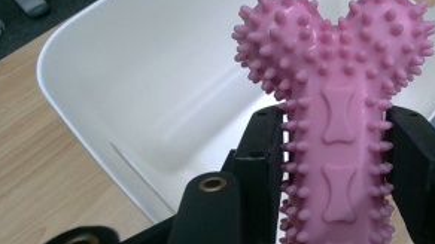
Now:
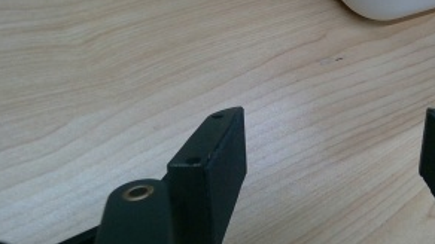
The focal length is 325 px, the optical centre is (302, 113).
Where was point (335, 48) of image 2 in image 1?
out of view
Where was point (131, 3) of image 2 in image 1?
out of view
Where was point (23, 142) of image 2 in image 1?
out of view
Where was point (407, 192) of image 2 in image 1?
out of view
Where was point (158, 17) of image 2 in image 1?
out of view
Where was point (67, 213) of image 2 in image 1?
out of view
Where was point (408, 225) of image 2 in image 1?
out of view
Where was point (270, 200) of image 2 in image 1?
out of view
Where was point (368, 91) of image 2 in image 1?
out of view
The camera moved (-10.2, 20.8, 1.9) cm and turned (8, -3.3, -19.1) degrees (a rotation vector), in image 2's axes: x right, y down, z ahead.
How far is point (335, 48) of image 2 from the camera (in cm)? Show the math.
In image 1: out of view, so can't triangulate
Depth by eye ≈ 21.6 cm
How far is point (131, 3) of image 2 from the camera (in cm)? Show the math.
In image 1: out of view, so can't triangulate
Depth by eye ≈ 20.2 cm
